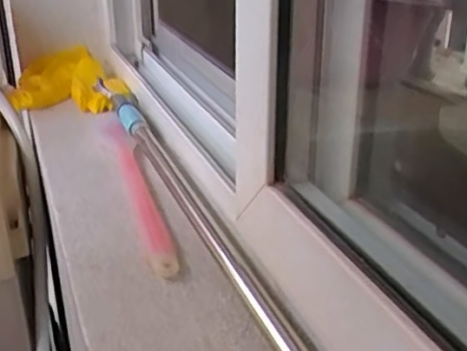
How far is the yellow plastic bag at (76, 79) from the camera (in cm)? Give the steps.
Endpoints: (14, 88), (132, 95)
Physical size: about 16.4 cm
Apparent size = sqrt((132 - 14)^2 + (95 - 88)^2) = 118 px
Focal length: about 630 px
Depth = focal length * physical size / apparent size = 630 * 16.4 / 118 = 87.6 cm
